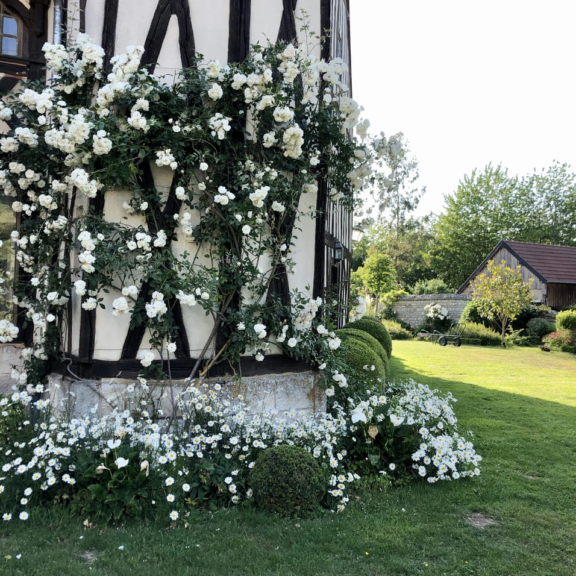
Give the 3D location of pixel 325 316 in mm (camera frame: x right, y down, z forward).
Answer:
(376, 279, 4695)

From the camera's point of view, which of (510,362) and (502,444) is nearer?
(502,444)

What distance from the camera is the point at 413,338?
20.7 metres

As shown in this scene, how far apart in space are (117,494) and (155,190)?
2.33 meters

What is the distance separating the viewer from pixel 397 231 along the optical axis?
103 feet

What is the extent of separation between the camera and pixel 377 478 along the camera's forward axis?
3.68 meters

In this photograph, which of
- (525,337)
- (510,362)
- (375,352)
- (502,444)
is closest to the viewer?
(502,444)

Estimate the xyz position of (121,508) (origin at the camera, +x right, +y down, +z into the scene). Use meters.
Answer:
(-1.02, 1.35, 2.89)

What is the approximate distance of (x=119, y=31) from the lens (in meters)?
4.03

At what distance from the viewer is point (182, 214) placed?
3922 mm

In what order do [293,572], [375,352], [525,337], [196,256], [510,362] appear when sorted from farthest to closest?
[525,337] → [510,362] → [375,352] → [196,256] → [293,572]

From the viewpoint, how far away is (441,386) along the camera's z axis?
8.30 metres

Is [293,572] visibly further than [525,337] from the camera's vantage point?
No

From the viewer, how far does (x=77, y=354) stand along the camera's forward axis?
3.97 m

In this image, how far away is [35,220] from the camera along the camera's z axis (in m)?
4.12

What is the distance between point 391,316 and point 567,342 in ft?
31.2

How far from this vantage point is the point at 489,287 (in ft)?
56.5

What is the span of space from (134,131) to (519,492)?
13.8ft

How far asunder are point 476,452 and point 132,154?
4.27 m

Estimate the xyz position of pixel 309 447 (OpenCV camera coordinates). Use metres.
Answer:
(0.17, 1.25, 3.70)

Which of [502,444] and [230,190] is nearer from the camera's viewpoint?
[230,190]

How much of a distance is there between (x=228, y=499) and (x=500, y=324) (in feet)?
59.4

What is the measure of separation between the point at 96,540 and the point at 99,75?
336 cm
